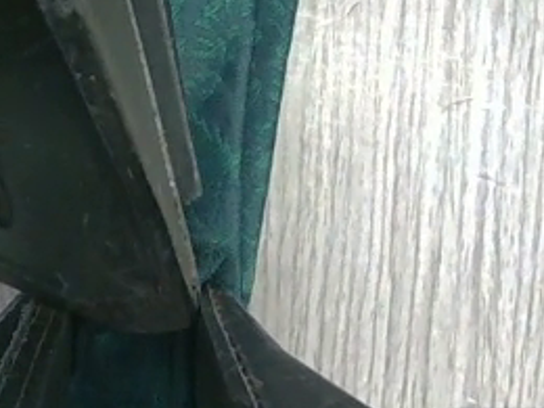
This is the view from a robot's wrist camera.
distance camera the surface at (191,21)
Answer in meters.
0.164
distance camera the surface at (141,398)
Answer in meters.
0.144
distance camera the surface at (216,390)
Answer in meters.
0.101
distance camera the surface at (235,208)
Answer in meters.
0.169
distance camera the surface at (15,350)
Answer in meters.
0.104
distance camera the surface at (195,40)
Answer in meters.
0.165
